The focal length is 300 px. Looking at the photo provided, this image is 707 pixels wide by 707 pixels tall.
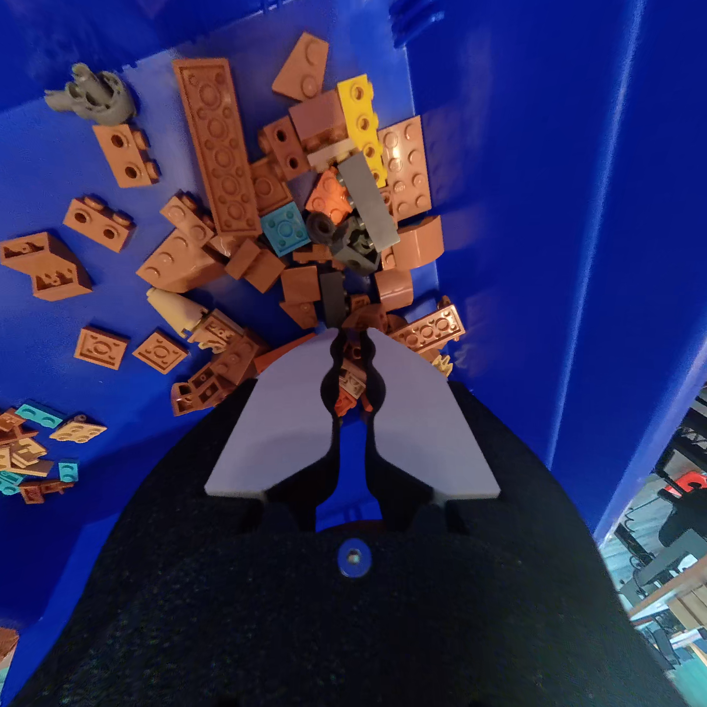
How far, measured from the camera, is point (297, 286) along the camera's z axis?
13.0 cm

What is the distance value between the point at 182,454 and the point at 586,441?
0.390 feet

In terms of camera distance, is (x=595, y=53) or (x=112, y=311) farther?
(x=112, y=311)

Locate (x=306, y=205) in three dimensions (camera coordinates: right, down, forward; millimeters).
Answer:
(-18, -57, 115)

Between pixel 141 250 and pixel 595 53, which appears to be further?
pixel 141 250

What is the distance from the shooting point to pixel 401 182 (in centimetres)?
11.6

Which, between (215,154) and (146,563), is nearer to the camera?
(146,563)

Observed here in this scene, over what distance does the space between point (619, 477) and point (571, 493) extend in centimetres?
3.3

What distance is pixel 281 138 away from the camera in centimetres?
9.8

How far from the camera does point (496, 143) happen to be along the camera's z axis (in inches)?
3.12

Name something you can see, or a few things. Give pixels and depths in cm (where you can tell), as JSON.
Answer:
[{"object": "blue bin", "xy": [535, 191], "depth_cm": 7.4}, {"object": "small brown brick", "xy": [359, 320]}]

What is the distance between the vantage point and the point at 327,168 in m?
0.10

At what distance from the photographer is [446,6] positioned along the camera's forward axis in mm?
76

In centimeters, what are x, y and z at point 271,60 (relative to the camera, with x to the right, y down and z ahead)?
(-2.5, -9.1, 9.3)

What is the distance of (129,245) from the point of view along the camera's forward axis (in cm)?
11.3

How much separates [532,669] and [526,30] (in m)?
0.11

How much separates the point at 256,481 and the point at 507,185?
100 millimetres

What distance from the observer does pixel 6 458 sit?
144mm
